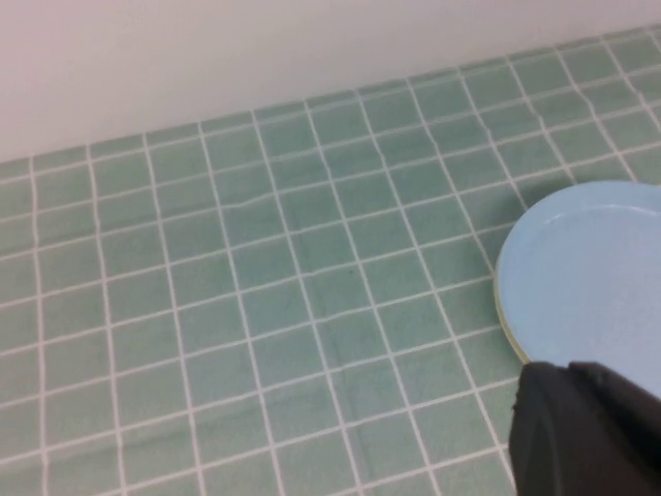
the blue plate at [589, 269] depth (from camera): 50.4 centimeters.
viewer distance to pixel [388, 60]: 61.1 centimeters.
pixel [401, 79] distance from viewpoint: 64.6 centimeters.
